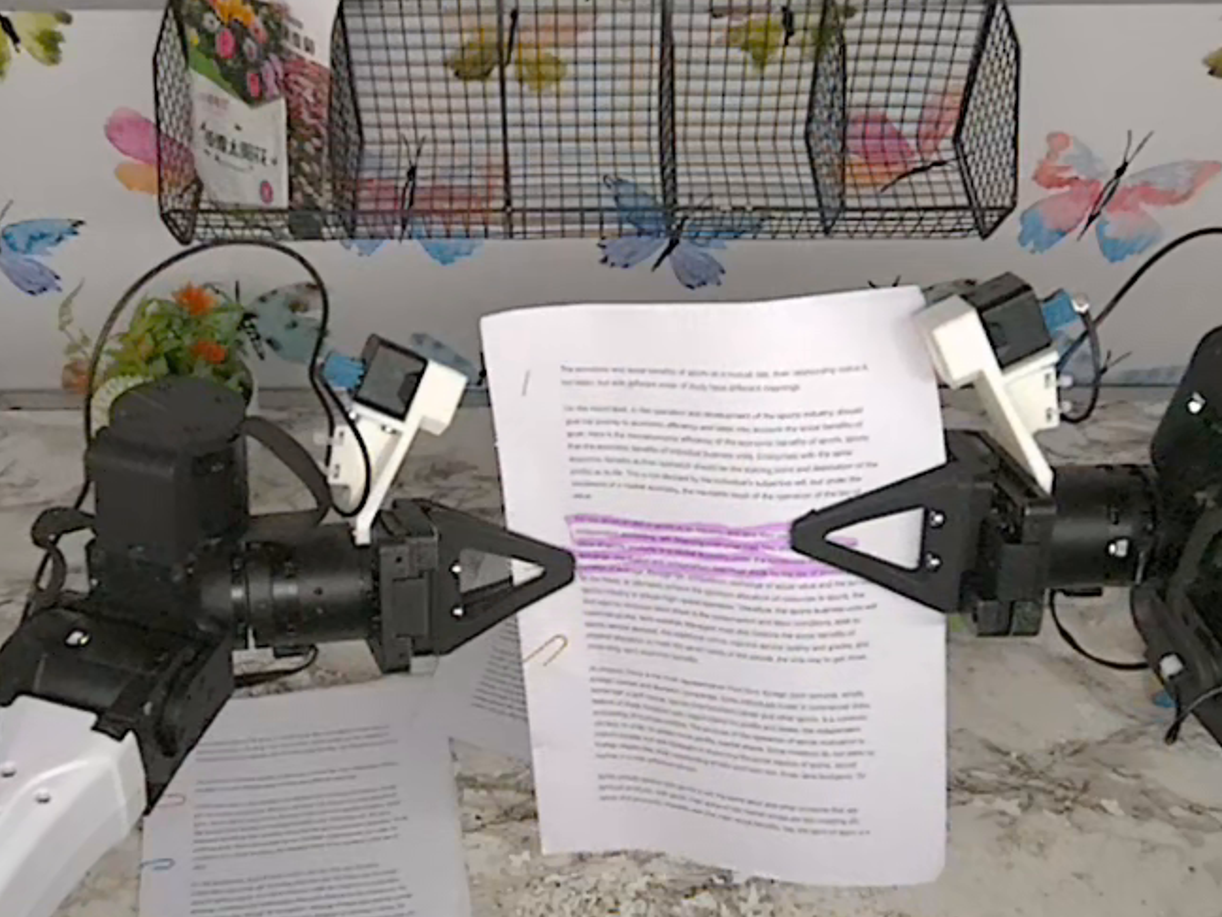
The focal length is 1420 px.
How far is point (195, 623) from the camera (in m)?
0.605
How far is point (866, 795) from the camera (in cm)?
70.4
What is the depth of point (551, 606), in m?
0.698
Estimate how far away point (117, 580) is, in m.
0.606
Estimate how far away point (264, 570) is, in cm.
64.0
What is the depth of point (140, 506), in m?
0.579
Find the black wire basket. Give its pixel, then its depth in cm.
(470, 85), 99.4 cm
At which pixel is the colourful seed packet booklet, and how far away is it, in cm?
(242, 65), 91.6 cm
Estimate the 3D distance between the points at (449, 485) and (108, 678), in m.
0.623
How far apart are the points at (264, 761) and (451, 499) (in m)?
0.274
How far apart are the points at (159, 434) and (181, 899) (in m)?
0.460
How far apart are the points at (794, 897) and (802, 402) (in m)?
0.434
